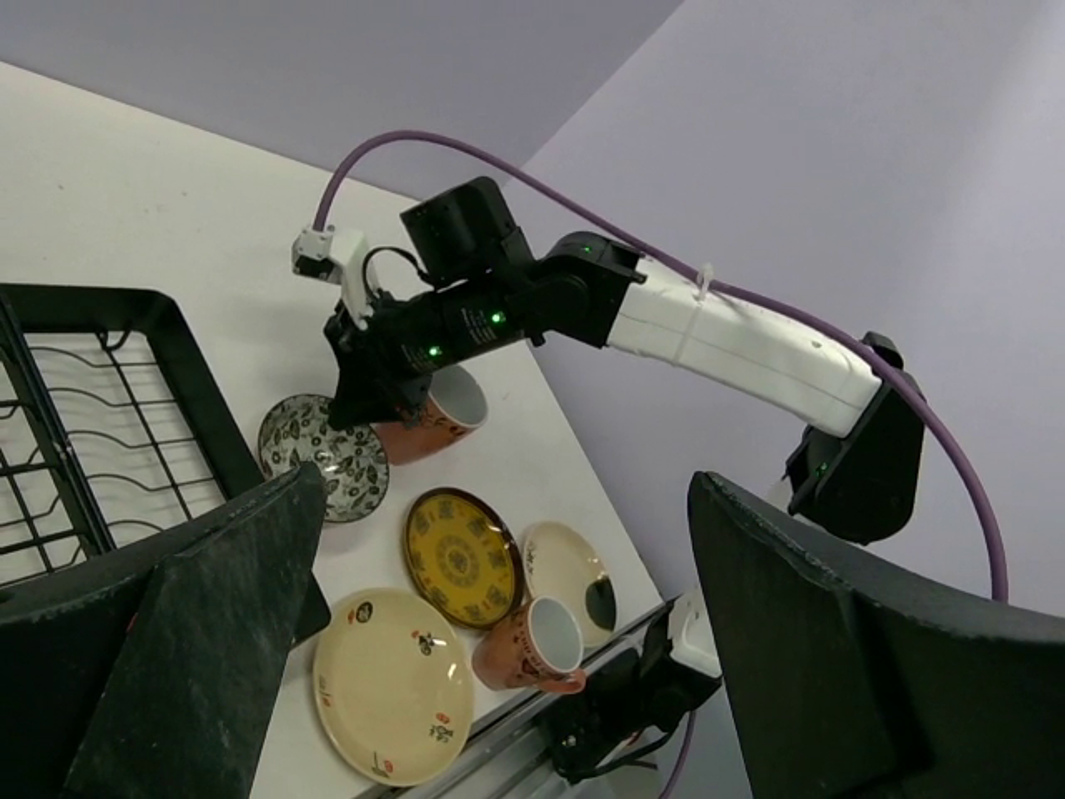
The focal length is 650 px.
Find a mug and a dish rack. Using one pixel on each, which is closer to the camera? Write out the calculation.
Mug: at (530, 650), depth ≈ 54.7 cm
Dish rack: at (123, 445), depth ≈ 45.4 cm
Compare the depths: 45.4 < 54.7
Closer to the camera: dish rack
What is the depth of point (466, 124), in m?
0.93
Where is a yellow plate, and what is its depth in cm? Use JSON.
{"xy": [463, 558], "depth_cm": 66.1}
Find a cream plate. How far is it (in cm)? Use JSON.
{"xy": [393, 681], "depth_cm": 52.6}
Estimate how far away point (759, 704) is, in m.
0.10
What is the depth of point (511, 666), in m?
0.56
